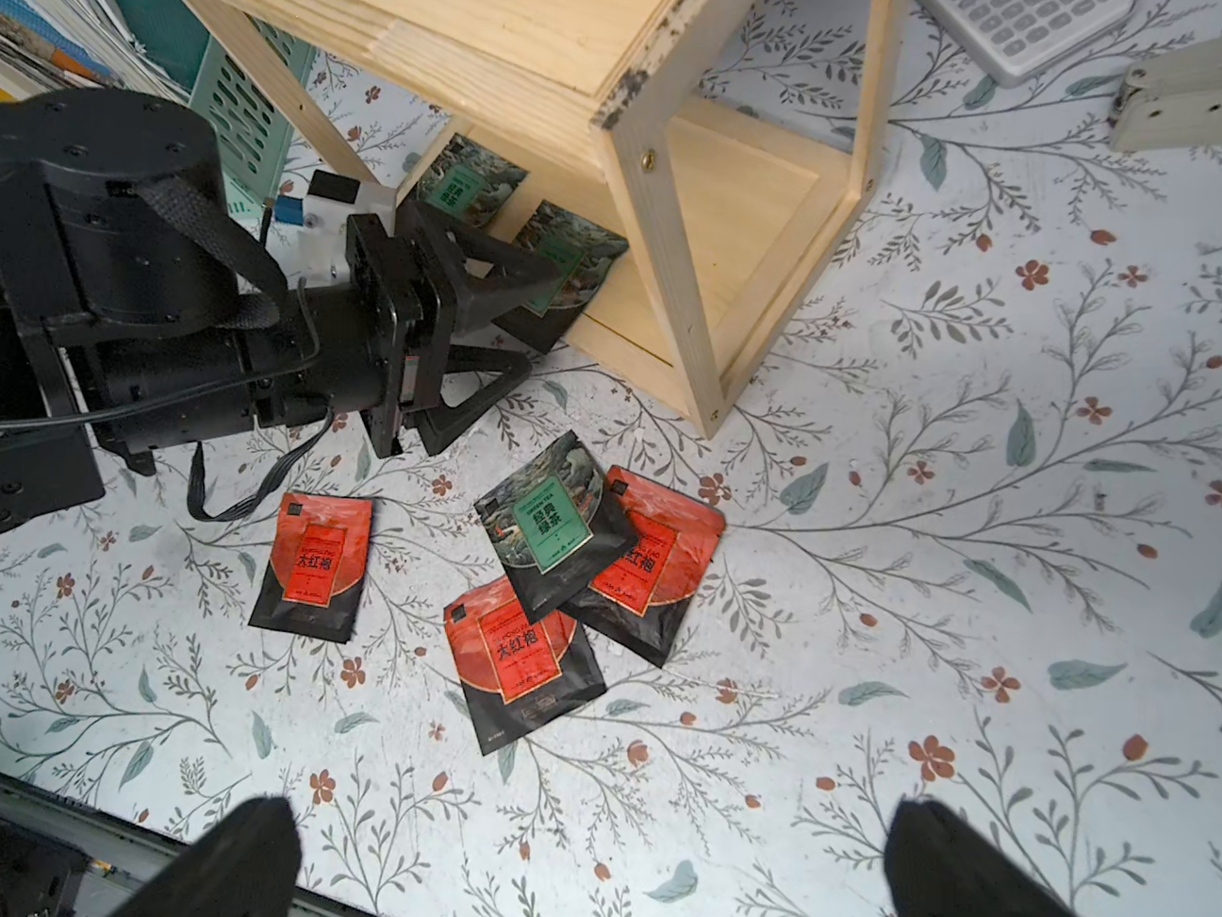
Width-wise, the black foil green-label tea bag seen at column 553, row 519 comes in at 0.08 metres.
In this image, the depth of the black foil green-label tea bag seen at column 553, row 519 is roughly 0.39 metres.
